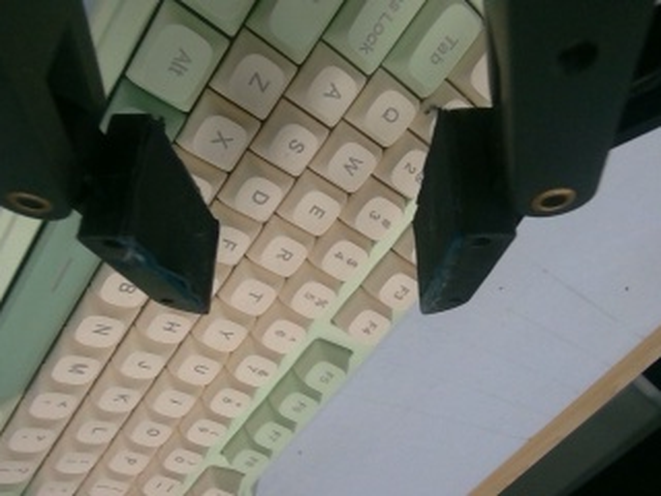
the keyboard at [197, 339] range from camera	16 cm
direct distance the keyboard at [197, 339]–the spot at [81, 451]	7 cm
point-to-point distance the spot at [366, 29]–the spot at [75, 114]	8 cm
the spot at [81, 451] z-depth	17 cm
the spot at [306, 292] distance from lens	16 cm
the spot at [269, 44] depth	12 cm
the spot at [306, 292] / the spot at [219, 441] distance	9 cm
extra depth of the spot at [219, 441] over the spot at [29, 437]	3 cm
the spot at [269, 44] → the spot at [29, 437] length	16 cm
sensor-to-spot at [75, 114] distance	7 cm
